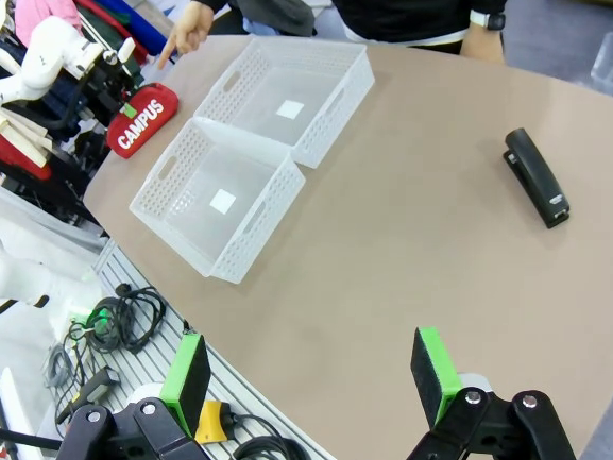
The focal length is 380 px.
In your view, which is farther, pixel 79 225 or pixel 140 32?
pixel 79 225

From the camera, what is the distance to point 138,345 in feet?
2.647

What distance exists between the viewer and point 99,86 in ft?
2.576

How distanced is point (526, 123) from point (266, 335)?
0.465 m

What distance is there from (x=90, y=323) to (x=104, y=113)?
143.9cm

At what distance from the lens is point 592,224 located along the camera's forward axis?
0.368 metres

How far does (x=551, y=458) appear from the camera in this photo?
0.066 meters

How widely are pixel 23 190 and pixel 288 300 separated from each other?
2.737 m

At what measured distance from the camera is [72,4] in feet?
4.484

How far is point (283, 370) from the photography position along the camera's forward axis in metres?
0.482

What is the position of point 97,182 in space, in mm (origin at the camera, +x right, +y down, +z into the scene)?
(-583, -133, 962)

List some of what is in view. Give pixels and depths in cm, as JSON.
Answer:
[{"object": "stapler", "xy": [537, 175], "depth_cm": 38.2}]

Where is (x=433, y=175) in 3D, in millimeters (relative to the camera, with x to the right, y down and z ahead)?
(171, -73, 497)

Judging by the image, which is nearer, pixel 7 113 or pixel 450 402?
pixel 450 402

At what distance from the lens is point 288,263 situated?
0.549m

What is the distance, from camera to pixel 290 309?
51.7 centimetres

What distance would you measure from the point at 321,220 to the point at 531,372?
0.346 m

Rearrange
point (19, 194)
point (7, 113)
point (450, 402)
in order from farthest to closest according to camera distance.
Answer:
point (19, 194), point (7, 113), point (450, 402)
